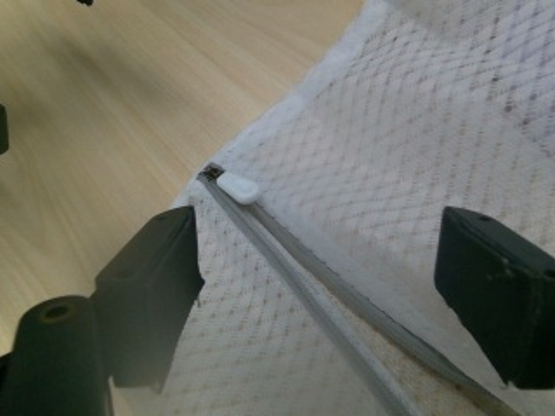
The zipper at x=241, y=188 and the point at x=182, y=30: which is further from the camera? Answer: point at x=182, y=30
How far does the point at x=439, y=82 lie from the point of view of this shot? (Unit: centimeters) Answer: 14.5
Need to know the nearer one: the point at x=233, y=364 or the point at x=541, y=337. Answer: point at x=541, y=337
Checking: how far is the point at x=448, y=370 from my camera right now? (Unit: centimeters) Answer: 12.0
